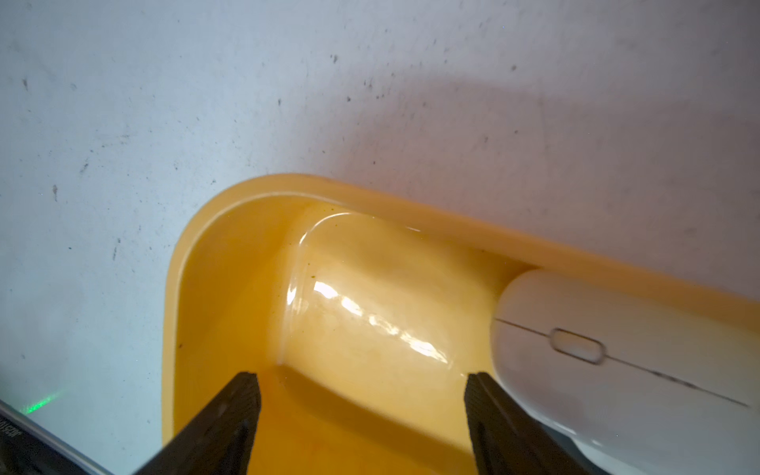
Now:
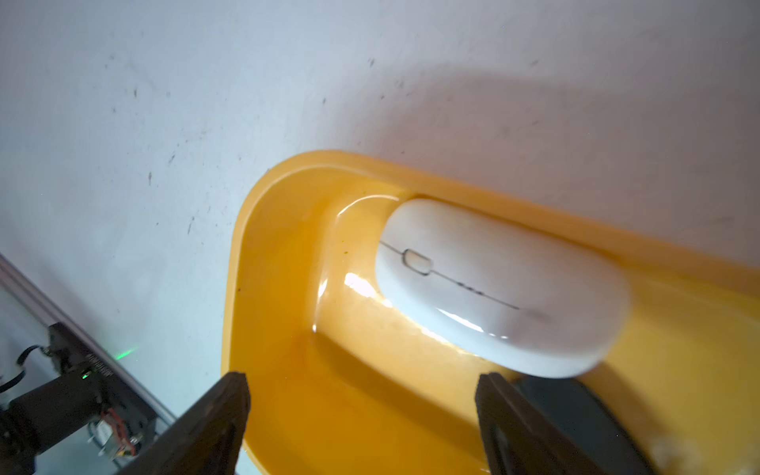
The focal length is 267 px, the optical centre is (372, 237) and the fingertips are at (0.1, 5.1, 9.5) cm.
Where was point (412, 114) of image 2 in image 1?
[383, 120]
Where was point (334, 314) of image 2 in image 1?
[302, 346]
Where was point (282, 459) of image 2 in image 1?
out of view
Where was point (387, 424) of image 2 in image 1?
[368, 460]
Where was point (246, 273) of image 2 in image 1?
[188, 323]
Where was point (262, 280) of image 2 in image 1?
[212, 323]
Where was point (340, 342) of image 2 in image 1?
[310, 376]
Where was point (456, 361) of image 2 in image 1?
[440, 386]
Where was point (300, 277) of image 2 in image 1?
[259, 309]
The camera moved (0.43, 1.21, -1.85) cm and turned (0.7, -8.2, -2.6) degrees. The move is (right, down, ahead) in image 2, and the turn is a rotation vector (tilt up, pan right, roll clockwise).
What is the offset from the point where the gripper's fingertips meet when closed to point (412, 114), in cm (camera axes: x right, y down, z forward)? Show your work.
Same point in image 1: (383, 120)
Lens distortion: small
Without the rotation = (383, 120) rotated by (-0.7, 8.2, 2.6) degrees = (427, 123)
Shift in x = 427 - 412 = 15 px
Pixels from centre = 427 - 372 = 55 px
Depth = (focal length × move right - pixels from centre × move ahead) / shift = (267 × 0.43 - 55 × (-1.85)) / 15 = (114.81 - (-101.75)) / 15 = 216.56 / 15 = 14.4 cm
Right of the camera ≈ 2.2 cm
Down from the camera ≈ -6.2 cm
Offset = (right, down, depth) - fingertips = (2.2, -6.2, 14.4) - (0.1, 5.1, 9.5) = (2.1, -11.3, 4.9) cm
Would closing now pinch that exact spot? no
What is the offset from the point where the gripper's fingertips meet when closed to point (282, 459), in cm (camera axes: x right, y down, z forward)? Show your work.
Same point in image 1: out of view, so can't triangulate
Depth ≈ 14.9 cm
Right of the camera ≈ -5.0 cm
Down from the camera ≈ 11.6 cm
Offset = (right, down, depth) - fingertips = (-5.0, 11.6, 14.9) - (0.1, 5.1, 9.5) = (-5.1, 6.5, 5.4) cm
Would closing now pinch that exact spot? no
